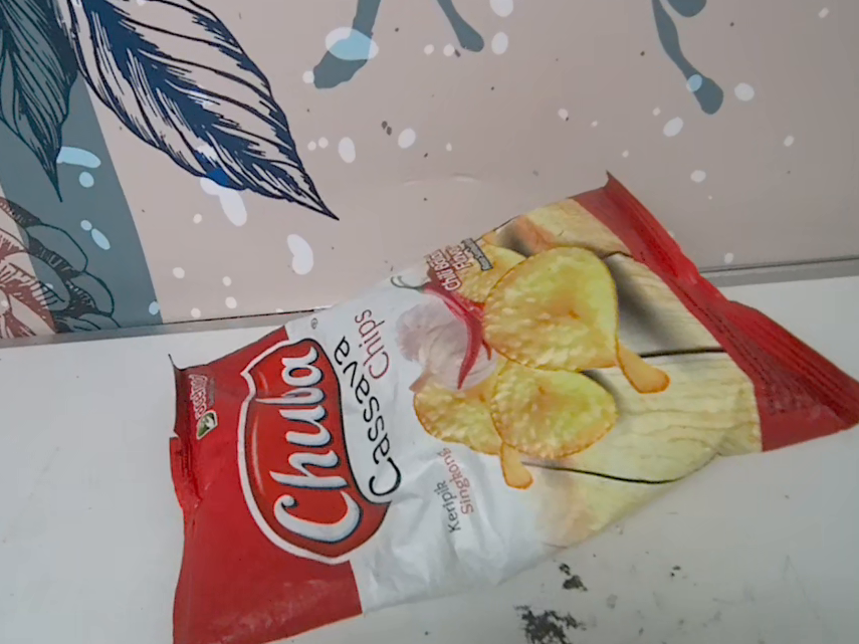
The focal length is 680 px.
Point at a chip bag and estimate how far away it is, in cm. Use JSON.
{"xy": [463, 416], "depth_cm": 28.3}
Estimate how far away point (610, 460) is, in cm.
26.2
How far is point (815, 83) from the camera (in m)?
0.383
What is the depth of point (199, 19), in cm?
40.0
